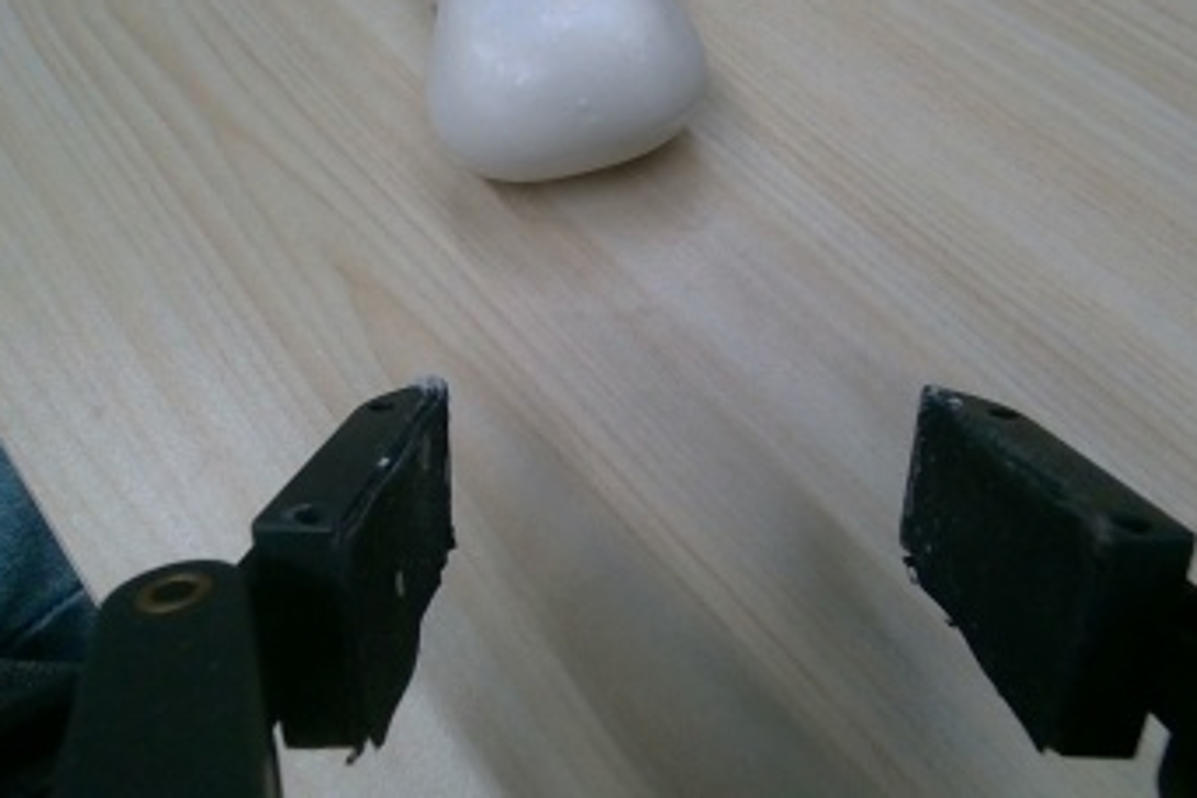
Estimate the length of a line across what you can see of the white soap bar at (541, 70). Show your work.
Real size ≈ 4.9 cm
Opposite edges: (428, 70), (705, 70)
Apparent size = 705 - 428 = 277 px
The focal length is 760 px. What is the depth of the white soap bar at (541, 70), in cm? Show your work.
Depth = focal length · real size / apparent size = 760 · 4.9 / 277 = 13.4 cm
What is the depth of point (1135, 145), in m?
0.147
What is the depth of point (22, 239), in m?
0.157
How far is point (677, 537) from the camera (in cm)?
12.7
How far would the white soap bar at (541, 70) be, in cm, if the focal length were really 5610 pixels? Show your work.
Depth = focal length · real size / apparent size = 5610 · 4.9 / 277 = 99.2 cm
